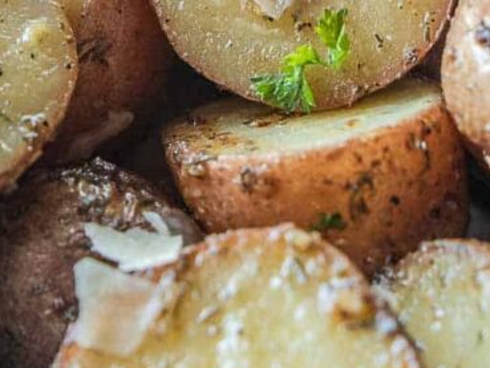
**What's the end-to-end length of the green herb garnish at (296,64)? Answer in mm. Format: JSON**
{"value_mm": 17}

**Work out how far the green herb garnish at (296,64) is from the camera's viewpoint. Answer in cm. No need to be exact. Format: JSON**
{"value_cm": 28}

